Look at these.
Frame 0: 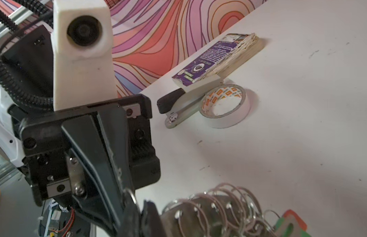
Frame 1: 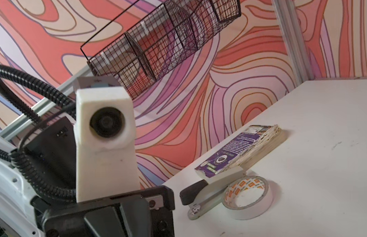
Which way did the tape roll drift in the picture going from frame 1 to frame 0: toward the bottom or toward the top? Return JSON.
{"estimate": "toward the top"}
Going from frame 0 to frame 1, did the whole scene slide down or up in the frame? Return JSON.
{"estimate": "down"}
